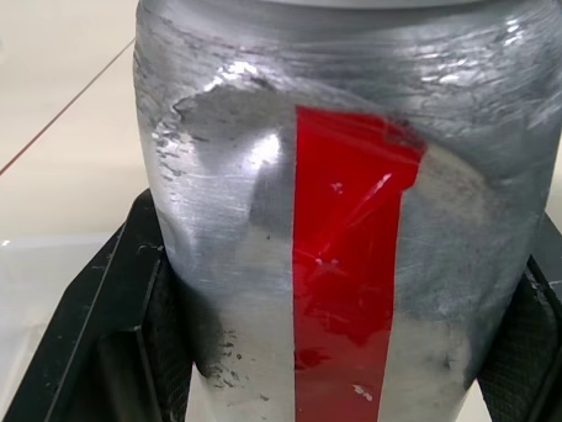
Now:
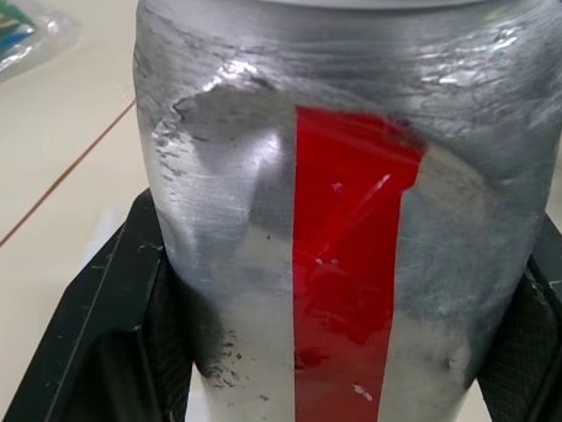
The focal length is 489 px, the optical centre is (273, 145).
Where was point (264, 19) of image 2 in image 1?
moved
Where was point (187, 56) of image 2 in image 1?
moved
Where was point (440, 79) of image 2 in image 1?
moved
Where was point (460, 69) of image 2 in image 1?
moved
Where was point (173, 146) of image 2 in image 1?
moved
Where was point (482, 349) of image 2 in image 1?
on the gripper
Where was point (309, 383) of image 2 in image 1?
on the gripper
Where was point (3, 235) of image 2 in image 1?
out of view
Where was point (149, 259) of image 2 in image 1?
on the gripper
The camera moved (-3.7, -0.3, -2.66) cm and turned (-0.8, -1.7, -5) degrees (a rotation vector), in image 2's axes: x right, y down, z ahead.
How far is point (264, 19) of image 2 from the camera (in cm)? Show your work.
In image 1: it moved, so can't triangulate
Depth by eye ~ 5.3 cm
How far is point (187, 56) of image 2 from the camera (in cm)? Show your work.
In image 1: it moved, so can't triangulate
Depth by eye ~ 5.6 cm
